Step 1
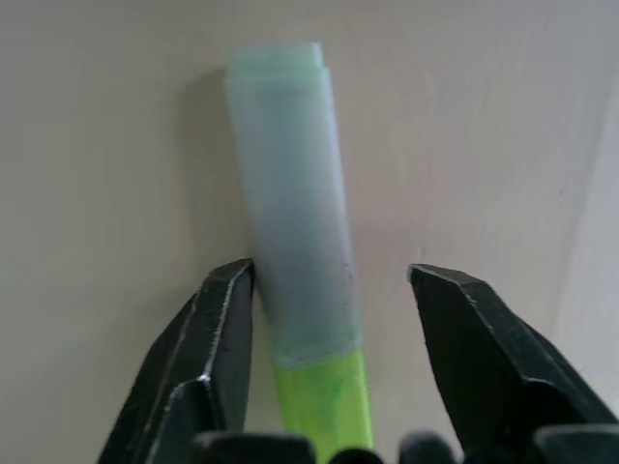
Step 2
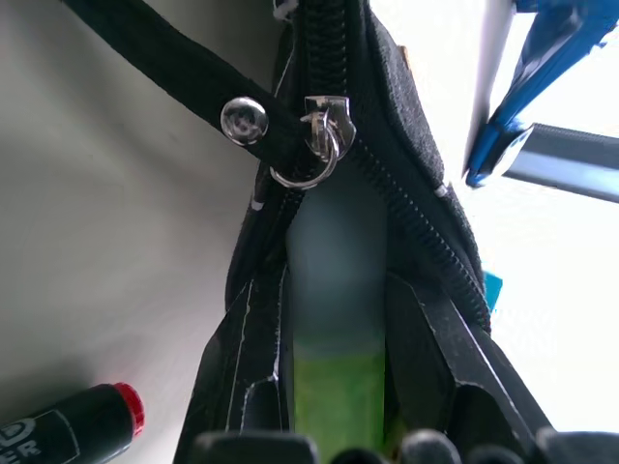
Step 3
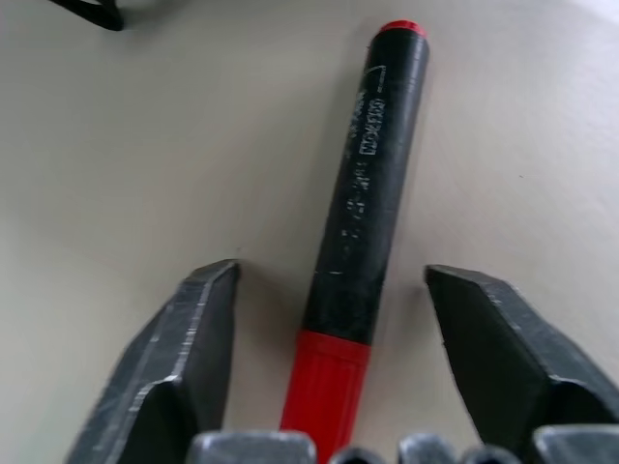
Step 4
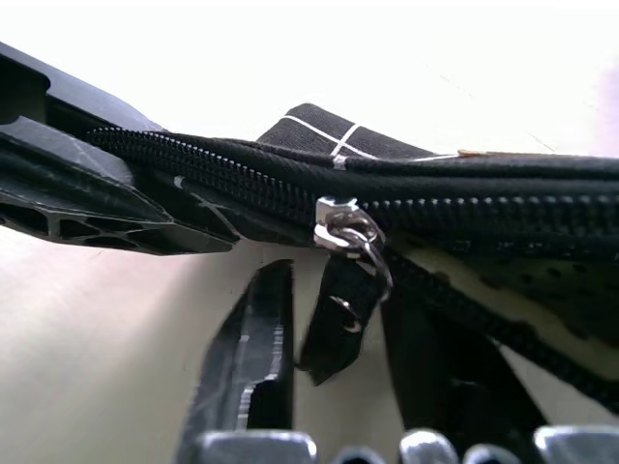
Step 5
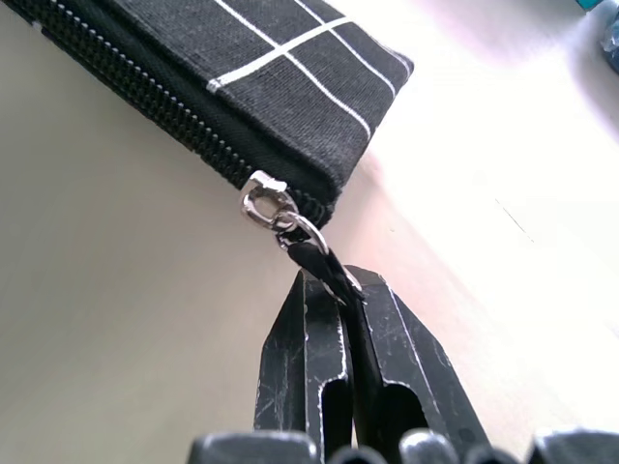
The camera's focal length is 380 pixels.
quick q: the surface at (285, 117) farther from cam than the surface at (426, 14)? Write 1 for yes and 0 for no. 0
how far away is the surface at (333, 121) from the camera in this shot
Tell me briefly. About 102 mm from the camera.
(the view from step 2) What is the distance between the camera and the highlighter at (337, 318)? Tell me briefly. About 87 mm.
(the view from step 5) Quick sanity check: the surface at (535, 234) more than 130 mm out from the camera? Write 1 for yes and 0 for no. 1
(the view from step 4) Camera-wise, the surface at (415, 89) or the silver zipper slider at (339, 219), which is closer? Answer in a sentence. The silver zipper slider at (339, 219) is in front.
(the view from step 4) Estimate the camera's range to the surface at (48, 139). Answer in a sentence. Its depth is about 76 mm.
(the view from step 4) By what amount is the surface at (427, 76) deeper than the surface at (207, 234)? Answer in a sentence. Depth difference is 77 mm.
